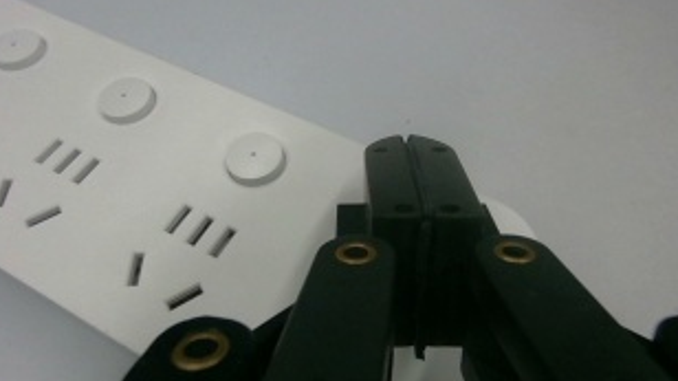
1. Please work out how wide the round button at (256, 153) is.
I'd put it at 0.014 metres.
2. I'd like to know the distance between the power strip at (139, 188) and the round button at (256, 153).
roughly 0.029 metres
